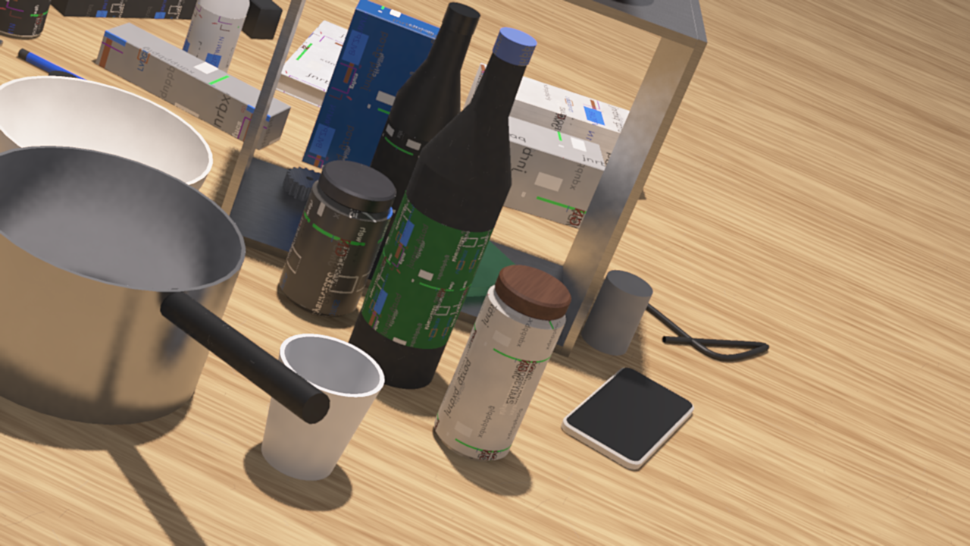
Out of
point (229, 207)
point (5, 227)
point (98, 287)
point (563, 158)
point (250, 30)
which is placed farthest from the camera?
point (250, 30)

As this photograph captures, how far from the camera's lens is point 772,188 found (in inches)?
88.82

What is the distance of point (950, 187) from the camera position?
250.6 cm

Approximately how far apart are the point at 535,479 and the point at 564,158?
1.656 feet

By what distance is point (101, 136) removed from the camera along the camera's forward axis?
5.413 feet

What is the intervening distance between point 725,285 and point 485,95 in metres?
0.585

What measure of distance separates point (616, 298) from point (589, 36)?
2.906ft

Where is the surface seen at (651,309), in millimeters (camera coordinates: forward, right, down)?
(1822, 160, 35)

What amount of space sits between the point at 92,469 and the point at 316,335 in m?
0.194

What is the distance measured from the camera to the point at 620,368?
1.701 meters

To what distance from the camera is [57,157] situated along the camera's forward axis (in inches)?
56.15

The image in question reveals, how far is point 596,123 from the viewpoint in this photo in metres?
2.019

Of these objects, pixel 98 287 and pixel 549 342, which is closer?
pixel 98 287

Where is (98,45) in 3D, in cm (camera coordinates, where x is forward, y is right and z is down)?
(191.0, -39.0, -22.9)

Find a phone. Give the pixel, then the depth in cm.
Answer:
(627,418), 160.6 cm

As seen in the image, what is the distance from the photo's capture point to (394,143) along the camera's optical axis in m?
1.674

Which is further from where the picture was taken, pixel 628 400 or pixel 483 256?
pixel 483 256

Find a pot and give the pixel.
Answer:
[113, 327]

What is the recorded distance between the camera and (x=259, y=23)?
6.781ft
